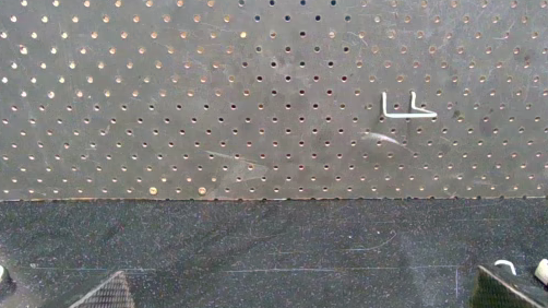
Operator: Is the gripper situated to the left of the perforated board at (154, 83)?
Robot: no
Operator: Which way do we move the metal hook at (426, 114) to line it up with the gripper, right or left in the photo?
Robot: left
